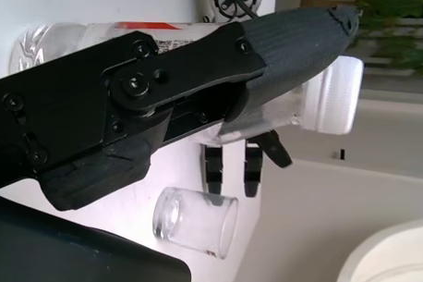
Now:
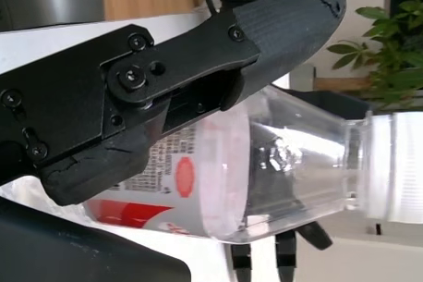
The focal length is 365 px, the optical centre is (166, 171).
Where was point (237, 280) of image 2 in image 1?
[208, 189]
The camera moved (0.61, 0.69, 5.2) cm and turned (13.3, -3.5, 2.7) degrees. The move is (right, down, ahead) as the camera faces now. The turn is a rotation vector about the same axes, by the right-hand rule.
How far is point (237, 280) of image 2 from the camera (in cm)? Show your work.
In image 1: (208, 189)
Lens distortion: small
Without the rotation = (208, 189) rotated by (-13.3, 3.5, -2.7) degrees = (236, 274)
Shift in y = 274 - 280 = -6 px, too small to triangulate
Depth by eye ~ 48.4 cm
